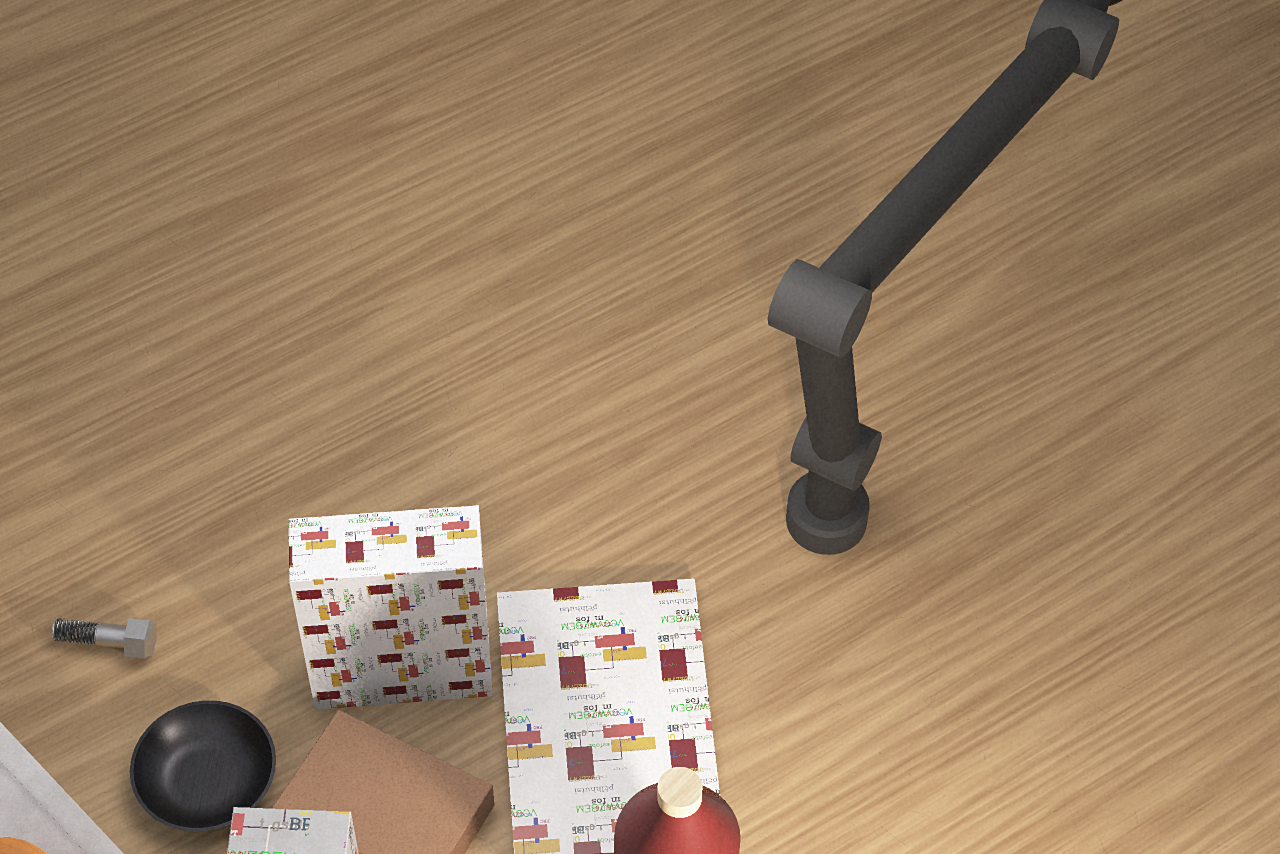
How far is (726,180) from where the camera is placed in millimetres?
2409

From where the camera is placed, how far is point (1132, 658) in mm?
2124

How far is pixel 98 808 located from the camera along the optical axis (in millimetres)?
2038

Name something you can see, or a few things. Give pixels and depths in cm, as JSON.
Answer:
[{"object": "book", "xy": [599, 705], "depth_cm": 207.8}]

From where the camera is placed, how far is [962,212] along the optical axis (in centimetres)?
239.0

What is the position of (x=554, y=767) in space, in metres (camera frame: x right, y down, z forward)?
(-0.069, 0.273, 2.046)

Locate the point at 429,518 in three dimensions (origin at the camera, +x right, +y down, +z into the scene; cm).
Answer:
(-16.1, 7.0, 195.2)

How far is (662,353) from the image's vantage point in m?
2.295

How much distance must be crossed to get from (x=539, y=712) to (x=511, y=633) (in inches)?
3.05

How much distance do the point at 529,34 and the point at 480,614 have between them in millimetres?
747

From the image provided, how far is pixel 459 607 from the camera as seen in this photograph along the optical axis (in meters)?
1.974

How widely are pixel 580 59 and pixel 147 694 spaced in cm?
78.2

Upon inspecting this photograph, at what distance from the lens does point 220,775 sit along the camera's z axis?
6.728 feet

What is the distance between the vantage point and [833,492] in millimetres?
2119

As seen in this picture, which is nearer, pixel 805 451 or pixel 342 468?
pixel 805 451

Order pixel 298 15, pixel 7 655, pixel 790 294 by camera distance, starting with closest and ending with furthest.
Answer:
1. pixel 790 294
2. pixel 7 655
3. pixel 298 15

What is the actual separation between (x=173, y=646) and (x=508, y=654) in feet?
0.918

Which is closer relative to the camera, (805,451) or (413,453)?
(805,451)
